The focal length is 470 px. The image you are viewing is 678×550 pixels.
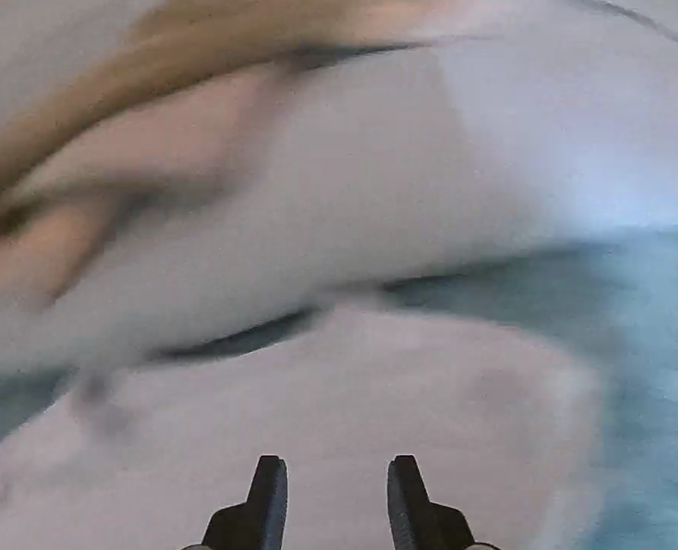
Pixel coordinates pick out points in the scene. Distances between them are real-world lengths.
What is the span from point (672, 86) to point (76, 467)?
0.399 m

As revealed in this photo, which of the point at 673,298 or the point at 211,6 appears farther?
the point at 211,6

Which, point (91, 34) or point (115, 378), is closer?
point (115, 378)

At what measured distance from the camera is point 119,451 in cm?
21.3

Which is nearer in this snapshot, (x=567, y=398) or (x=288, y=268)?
(x=567, y=398)

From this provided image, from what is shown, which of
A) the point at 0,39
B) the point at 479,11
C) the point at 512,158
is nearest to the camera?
the point at 512,158

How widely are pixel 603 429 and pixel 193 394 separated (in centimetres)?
19.2

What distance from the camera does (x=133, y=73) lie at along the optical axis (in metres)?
0.240

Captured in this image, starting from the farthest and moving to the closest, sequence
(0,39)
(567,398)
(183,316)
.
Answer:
(0,39) → (183,316) → (567,398)

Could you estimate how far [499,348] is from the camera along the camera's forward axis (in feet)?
0.597

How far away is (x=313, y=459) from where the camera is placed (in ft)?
0.616

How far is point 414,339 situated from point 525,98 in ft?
0.448

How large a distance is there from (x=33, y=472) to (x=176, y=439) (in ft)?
0.369

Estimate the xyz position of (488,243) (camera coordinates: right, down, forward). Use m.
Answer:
(0.070, -0.016, 0.210)

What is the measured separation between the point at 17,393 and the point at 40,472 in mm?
90

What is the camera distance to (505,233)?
0.674 ft

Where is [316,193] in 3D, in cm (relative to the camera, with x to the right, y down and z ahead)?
(-1.1, -4.0, 22.4)

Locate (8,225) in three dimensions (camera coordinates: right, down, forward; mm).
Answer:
(-230, -44, 266)

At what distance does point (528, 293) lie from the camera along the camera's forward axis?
20.1cm

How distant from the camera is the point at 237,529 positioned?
0.082m

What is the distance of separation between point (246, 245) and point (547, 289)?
14.5 centimetres

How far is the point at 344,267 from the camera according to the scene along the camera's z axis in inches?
8.67

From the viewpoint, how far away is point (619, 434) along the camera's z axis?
15.2 cm
